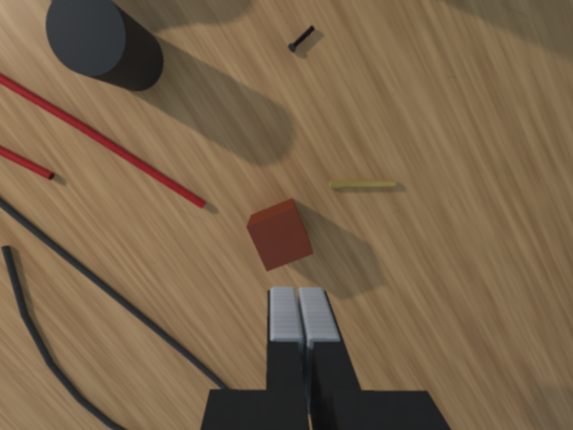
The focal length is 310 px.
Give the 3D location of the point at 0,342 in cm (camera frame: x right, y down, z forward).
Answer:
(-20.7, 9.2, 21.2)

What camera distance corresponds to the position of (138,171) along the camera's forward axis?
186 millimetres

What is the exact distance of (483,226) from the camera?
0.20 meters

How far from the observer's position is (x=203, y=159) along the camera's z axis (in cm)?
18.6

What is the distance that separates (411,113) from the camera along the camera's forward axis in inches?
7.20

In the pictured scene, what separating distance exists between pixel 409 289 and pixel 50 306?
0.803ft

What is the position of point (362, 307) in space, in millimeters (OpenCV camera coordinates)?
(51, 63, 211)

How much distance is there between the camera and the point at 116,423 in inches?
9.02

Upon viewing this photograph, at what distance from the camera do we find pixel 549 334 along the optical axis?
0.719 feet

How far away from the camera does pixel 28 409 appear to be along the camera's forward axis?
22.6cm

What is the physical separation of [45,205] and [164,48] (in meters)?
0.12

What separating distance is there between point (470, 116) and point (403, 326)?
0.14 m

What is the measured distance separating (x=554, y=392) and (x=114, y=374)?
1.042 ft

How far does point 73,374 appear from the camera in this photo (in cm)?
21.9
